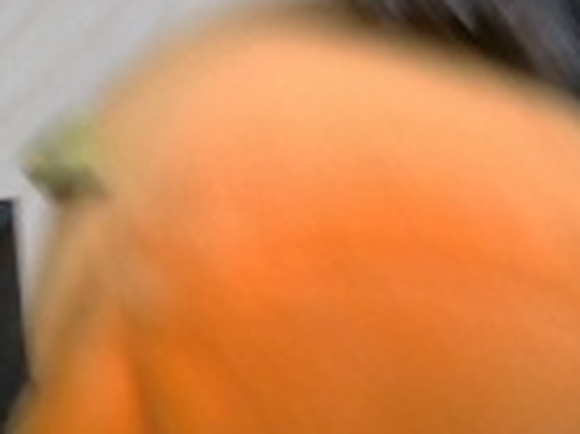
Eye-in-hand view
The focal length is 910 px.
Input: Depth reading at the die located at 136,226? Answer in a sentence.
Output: This image doesn't seem to have a die in it.
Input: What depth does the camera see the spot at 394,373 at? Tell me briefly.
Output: About 0.100 m from the camera.
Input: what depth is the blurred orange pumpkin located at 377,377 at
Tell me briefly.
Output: Roughly 0.099 m from the viewpoint.
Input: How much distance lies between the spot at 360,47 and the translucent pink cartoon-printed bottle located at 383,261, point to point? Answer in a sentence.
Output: I don't see the translucent pink cartoon-printed bottle anywhere in the frame.
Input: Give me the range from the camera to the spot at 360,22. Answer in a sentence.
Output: I'd estimate 0.118 m.
